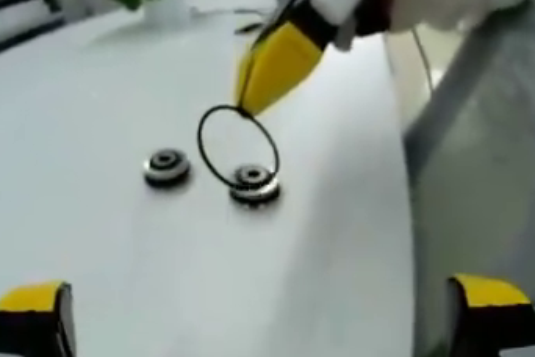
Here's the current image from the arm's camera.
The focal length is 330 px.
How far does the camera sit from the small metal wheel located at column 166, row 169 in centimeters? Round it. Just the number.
27
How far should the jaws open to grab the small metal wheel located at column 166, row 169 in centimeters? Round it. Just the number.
4
